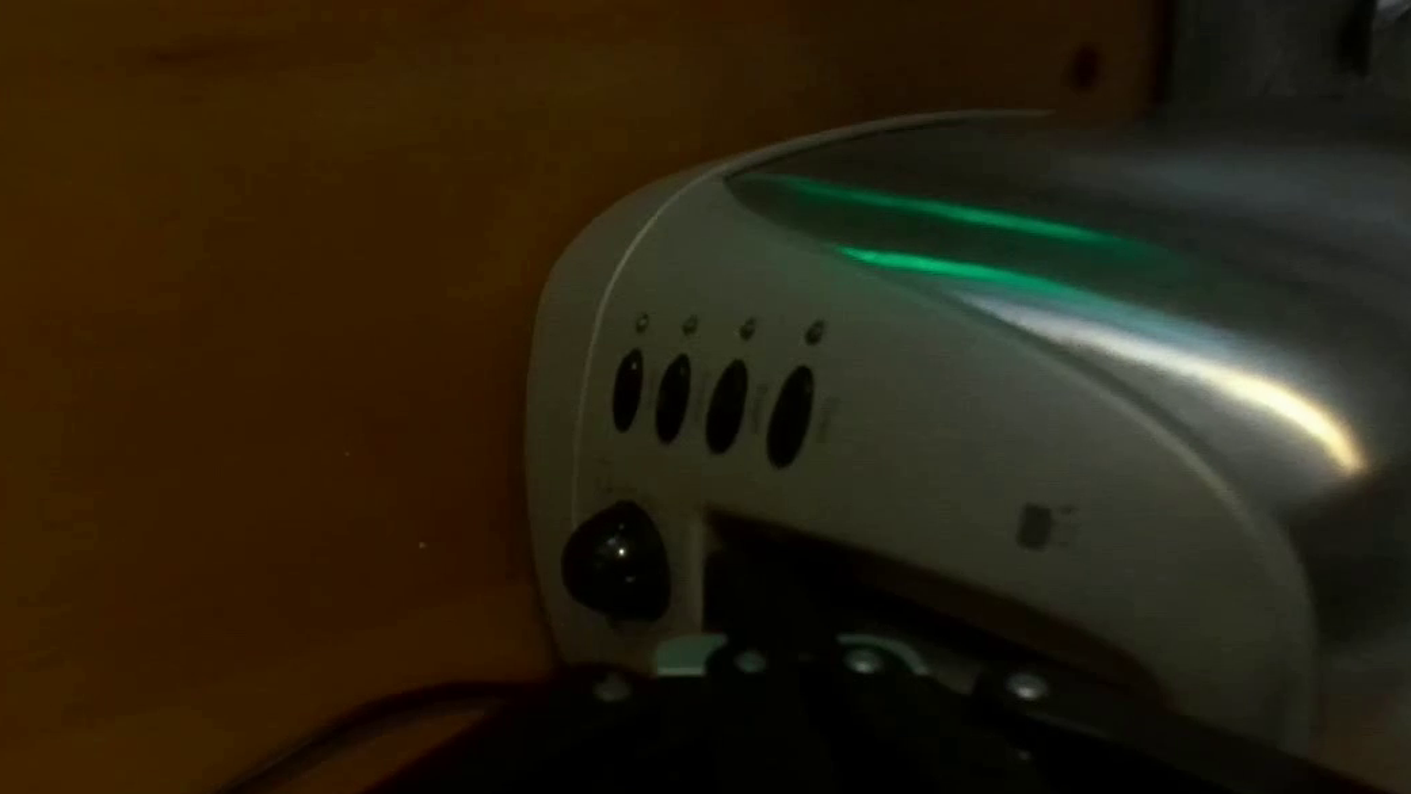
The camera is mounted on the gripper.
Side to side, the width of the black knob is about 2.2 cm.
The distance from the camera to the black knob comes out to 20.2 cm.
